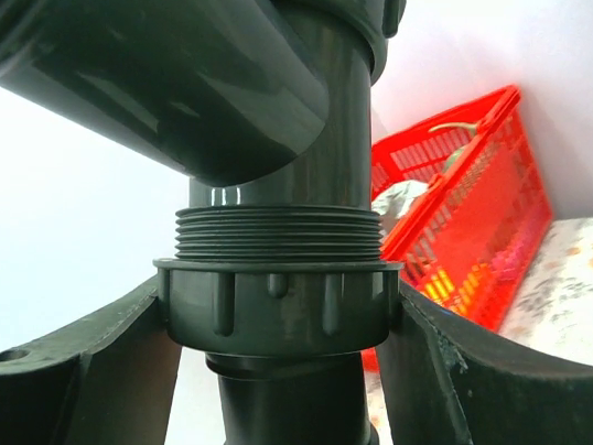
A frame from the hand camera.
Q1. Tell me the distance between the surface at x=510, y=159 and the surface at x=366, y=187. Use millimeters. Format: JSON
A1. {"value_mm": 626}

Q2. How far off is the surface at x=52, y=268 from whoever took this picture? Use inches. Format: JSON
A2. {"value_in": 23.9}

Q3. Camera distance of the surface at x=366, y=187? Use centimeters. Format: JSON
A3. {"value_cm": 11.8}

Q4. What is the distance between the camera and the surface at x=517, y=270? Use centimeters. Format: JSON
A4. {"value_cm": 65.3}

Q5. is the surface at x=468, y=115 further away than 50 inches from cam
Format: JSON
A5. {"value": false}

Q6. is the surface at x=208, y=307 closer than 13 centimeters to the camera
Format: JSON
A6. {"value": true}

